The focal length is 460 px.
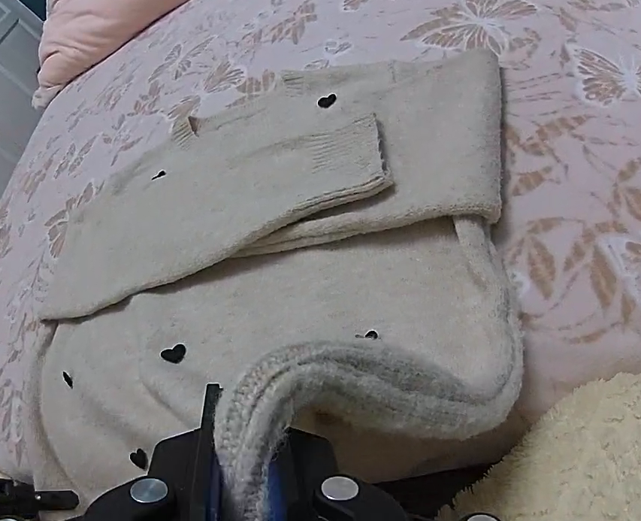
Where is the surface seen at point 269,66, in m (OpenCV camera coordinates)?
(-0.060, -0.255, 0.572)

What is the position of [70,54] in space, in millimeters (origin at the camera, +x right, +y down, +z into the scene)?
(-659, -581, 1052)

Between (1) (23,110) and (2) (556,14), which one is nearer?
(2) (556,14)

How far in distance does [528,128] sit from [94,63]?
3.777 feet

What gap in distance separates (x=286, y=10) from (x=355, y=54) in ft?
0.772

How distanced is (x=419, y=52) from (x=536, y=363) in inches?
13.11

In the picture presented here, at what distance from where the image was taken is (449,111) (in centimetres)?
34.8

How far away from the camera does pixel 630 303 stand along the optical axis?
0.757 feet

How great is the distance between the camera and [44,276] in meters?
0.585

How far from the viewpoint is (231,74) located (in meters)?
0.612

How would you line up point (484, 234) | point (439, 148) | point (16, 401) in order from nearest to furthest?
point (484, 234) → point (439, 148) → point (16, 401)

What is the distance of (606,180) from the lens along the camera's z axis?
0.272 metres

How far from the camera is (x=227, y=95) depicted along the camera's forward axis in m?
0.582

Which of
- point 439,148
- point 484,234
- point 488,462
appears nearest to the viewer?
point 488,462

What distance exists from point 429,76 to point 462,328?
0.242m

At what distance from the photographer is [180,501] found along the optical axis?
0.075 meters

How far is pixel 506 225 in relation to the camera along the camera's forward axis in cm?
29.5

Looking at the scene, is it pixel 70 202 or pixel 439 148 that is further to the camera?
pixel 70 202

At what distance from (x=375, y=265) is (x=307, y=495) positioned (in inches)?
9.32

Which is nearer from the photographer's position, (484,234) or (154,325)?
(484,234)

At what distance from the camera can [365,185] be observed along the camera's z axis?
0.325m

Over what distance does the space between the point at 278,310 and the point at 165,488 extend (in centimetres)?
25.1

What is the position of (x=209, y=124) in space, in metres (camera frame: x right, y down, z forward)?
(-0.128, -0.163, 0.526)
